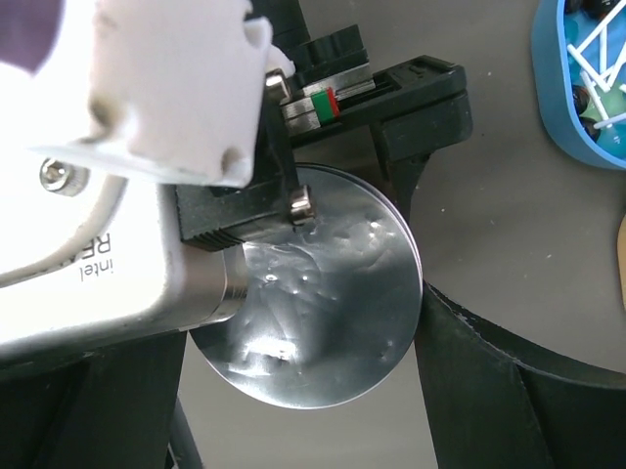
1. Is the separation between the blue tray near (551, 58) and the tool tip below 300mm?
A. No
B. Yes
B
